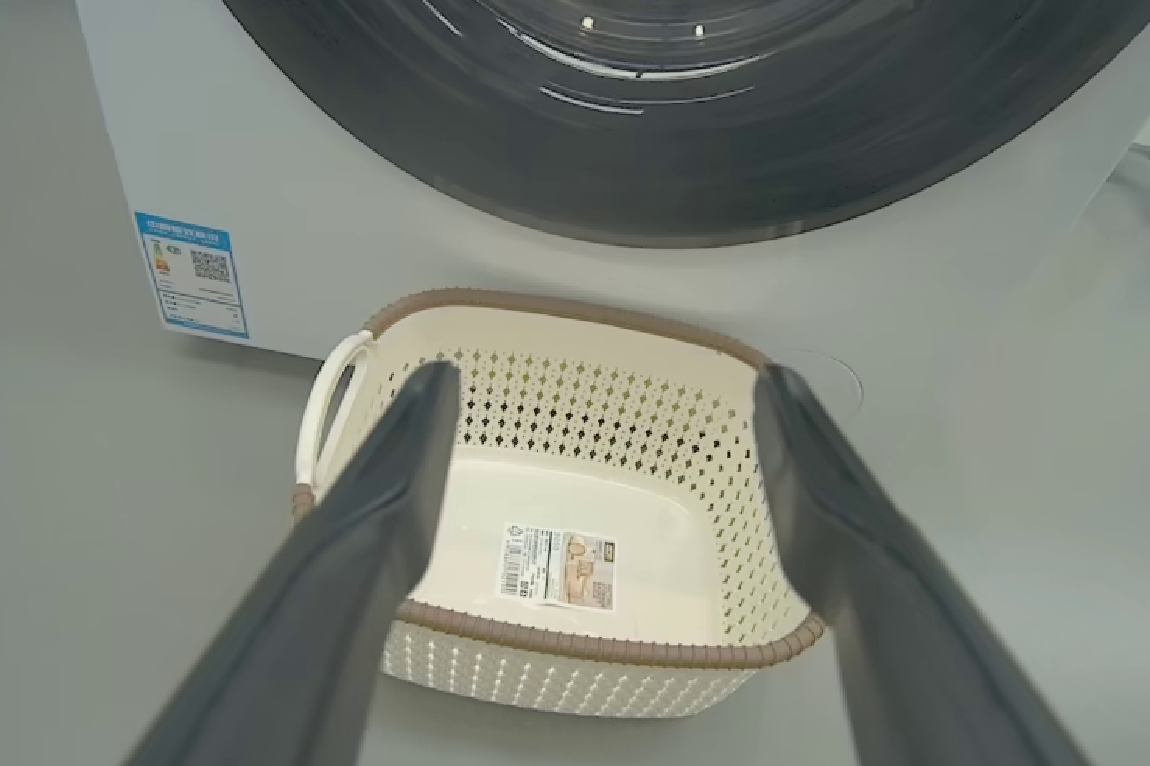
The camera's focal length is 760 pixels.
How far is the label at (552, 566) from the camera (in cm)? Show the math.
Real size ≈ 7.7 cm
Endpoints: (501, 559), (613, 575)
Apparent size = sqrt((613 - 501)^2 + (575 - 559)^2) = 113 px
Depth = focal length * real size / apparent size = 760 * 7.7 / 113 = 51.8 cm
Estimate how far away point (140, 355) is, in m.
0.596
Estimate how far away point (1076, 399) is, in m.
0.760
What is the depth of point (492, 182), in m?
0.413
